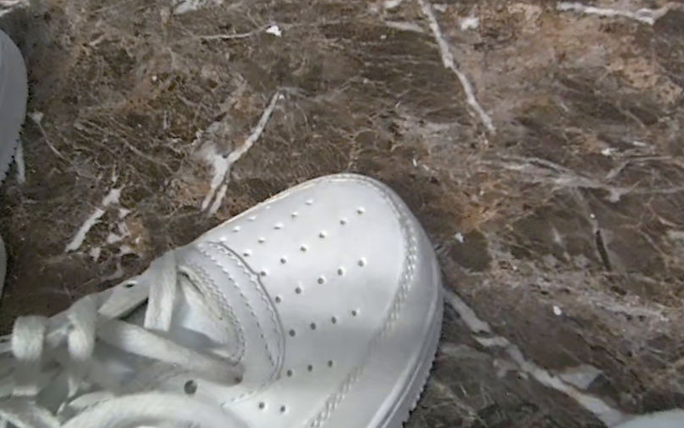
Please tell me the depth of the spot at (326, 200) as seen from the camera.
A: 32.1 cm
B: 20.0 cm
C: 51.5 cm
B: 20.0 cm
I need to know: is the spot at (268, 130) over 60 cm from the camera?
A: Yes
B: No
B: No
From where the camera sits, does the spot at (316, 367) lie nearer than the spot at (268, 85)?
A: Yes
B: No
A: Yes
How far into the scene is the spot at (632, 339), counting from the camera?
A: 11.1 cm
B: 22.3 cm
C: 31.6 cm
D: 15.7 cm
B: 22.3 cm
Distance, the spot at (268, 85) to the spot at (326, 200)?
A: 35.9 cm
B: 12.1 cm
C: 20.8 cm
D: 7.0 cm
B: 12.1 cm
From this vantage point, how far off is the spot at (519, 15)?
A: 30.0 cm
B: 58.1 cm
A: 30.0 cm
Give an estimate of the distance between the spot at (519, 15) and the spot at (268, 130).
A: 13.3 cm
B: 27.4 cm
A: 13.3 cm
